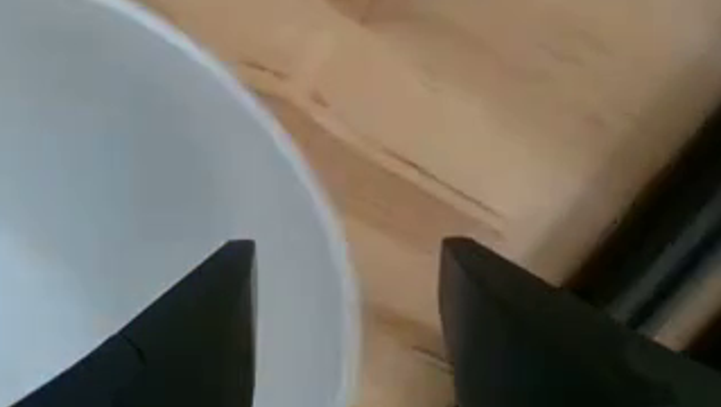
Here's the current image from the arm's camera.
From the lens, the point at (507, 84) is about 203 millimeters away.
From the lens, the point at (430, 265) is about 222 millimeters away.
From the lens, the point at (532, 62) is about 201 millimeters away.
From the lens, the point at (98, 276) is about 172 millimeters away.
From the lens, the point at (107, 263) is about 171 millimeters away.
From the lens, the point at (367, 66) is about 190 millimeters away.
